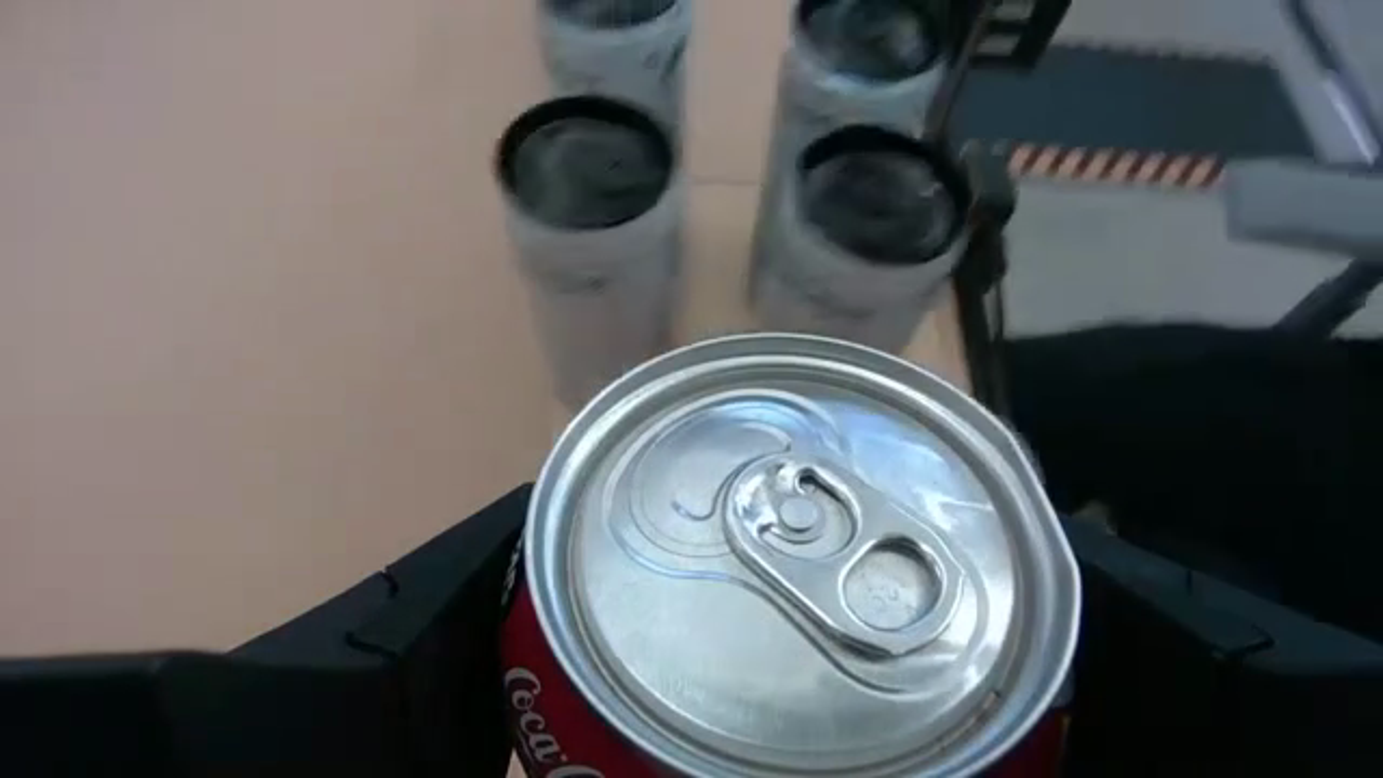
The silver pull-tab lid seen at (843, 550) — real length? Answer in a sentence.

The overall length of the silver pull-tab lid seen at (843, 550) works out to 1.1 inches.

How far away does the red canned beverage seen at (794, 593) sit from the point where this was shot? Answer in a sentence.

The red canned beverage seen at (794, 593) lies at roughly 2.9 inches from the camera.

